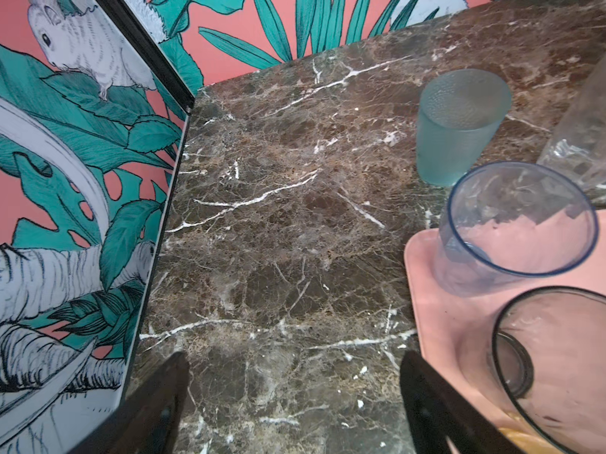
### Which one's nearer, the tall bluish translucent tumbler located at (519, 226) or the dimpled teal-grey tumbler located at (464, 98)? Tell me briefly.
Going with the tall bluish translucent tumbler.

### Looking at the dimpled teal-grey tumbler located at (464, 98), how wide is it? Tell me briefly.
About 3.0 inches.

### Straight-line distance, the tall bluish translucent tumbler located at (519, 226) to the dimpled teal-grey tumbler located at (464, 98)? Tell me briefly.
5.1 inches

